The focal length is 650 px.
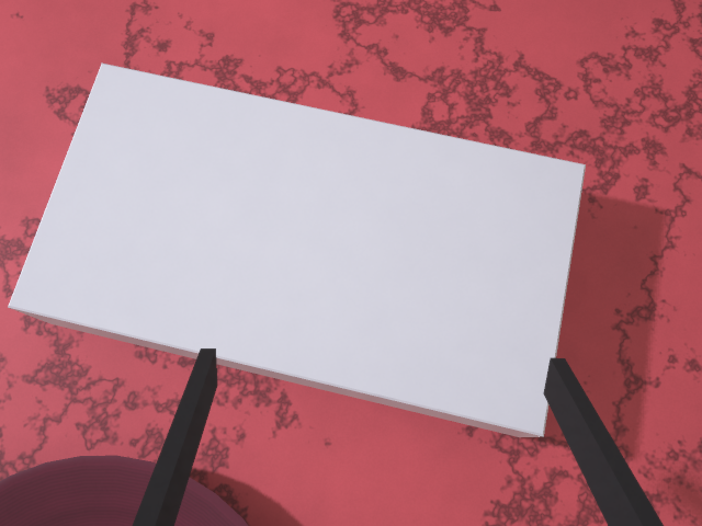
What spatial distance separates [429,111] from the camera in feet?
1.05

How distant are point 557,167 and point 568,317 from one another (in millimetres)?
69

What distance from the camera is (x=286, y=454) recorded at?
0.911 ft

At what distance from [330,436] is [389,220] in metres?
0.10

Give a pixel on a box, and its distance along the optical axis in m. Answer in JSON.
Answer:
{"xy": [310, 248], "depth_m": 0.261}

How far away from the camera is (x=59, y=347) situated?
0.954 feet

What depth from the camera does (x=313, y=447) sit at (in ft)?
0.91

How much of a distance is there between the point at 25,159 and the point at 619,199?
0.29 m

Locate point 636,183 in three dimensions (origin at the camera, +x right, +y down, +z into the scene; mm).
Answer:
(136, -38, 309)

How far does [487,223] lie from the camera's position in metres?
0.26

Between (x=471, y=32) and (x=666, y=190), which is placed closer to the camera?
(x=666, y=190)

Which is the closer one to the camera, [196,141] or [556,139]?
[196,141]

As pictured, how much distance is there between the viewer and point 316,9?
0.34 meters

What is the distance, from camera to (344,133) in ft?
0.90

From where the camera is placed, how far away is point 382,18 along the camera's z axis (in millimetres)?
335

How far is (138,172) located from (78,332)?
8.0cm

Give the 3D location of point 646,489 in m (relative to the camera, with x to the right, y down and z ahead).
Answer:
(0.124, 0.095, 0.272)

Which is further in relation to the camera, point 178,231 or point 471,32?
point 471,32
